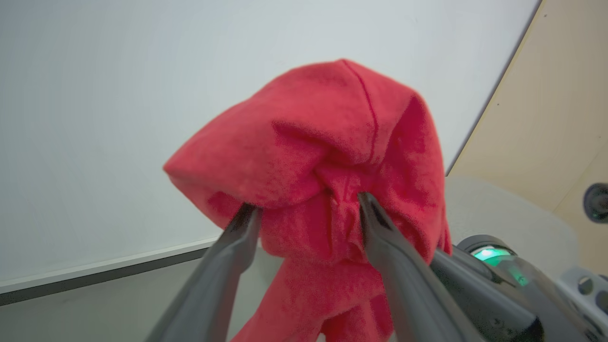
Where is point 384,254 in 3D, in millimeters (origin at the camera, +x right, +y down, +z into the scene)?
(26, 24, 74)

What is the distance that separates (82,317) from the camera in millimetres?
510

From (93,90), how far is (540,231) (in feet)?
3.522

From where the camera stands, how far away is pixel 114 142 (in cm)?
46.5

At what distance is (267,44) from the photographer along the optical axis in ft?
1.764

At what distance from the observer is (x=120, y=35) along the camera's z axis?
0.393 metres

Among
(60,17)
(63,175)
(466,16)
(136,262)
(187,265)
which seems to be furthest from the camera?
(466,16)

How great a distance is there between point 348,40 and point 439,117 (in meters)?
0.720

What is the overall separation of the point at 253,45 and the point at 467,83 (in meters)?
1.106

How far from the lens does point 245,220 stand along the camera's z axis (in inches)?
3.50

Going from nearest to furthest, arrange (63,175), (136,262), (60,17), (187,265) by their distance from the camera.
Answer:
(60,17), (63,175), (136,262), (187,265)

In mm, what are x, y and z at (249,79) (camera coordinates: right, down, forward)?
(-132, -246, 553)

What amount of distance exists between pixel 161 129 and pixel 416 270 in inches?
22.63

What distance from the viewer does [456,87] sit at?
42.54 inches

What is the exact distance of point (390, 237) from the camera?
3.07 inches

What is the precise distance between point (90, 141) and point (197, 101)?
22.3cm

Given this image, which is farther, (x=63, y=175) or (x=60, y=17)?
(x=63, y=175)

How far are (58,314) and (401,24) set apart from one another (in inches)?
47.72

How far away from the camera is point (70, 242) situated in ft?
1.655

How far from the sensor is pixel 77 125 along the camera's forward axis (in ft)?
1.370

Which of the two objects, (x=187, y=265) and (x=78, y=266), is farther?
(x=187, y=265)

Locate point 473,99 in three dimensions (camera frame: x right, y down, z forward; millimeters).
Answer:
(920, -440, 1225)
